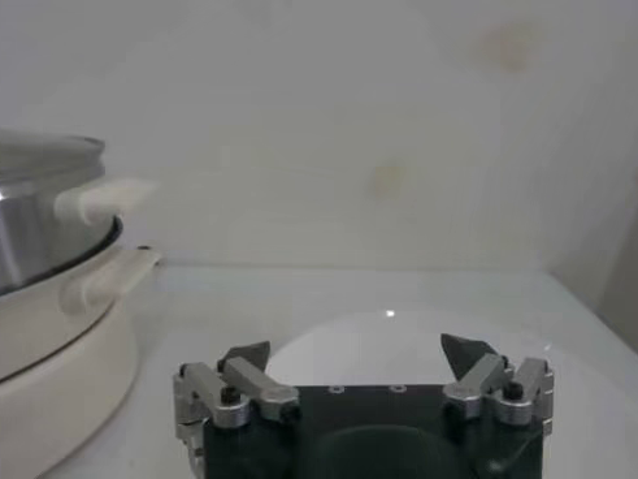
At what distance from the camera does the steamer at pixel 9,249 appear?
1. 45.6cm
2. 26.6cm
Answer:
2
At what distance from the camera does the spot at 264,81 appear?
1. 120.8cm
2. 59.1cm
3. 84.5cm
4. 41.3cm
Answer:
2
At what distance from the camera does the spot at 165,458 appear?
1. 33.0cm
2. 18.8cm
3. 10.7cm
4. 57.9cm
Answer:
1
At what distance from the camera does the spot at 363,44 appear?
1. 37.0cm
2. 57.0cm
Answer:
2
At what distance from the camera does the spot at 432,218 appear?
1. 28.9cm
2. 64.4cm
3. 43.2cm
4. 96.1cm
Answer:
2
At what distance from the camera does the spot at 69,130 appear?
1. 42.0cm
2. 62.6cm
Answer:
2
